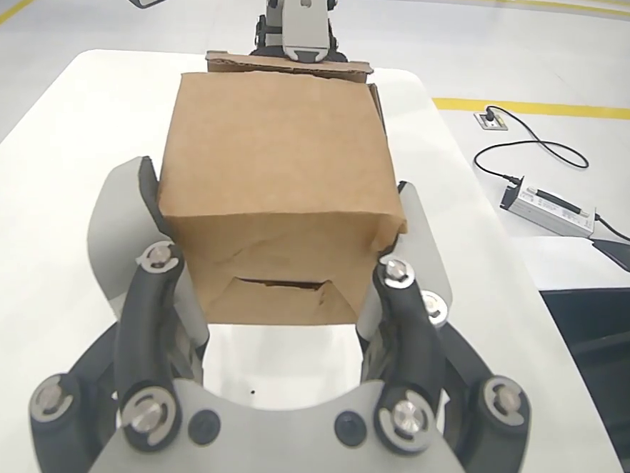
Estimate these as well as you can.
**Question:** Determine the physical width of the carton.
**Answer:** about 7.2 centimeters

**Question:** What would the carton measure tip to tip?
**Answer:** about 10.2 centimeters

